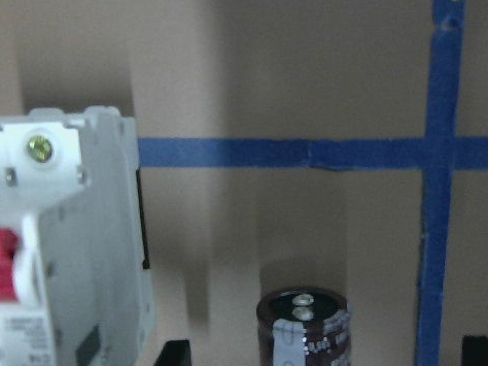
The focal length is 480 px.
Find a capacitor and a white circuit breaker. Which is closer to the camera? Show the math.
Capacitor: pixel (302, 321), depth ≈ 14.5 cm
White circuit breaker: pixel (55, 319), depth ≈ 10.4 cm
Depths: 10.4 < 14.5
Closer to the camera: white circuit breaker
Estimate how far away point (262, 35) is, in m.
0.15
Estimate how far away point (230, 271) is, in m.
0.17
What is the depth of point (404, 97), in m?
0.15
